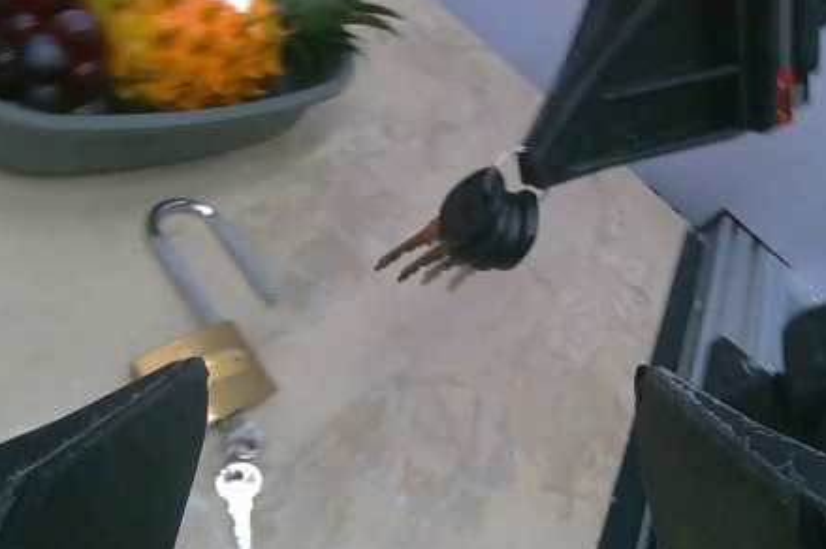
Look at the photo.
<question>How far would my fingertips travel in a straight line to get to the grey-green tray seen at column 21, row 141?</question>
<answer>About 0.285m</answer>
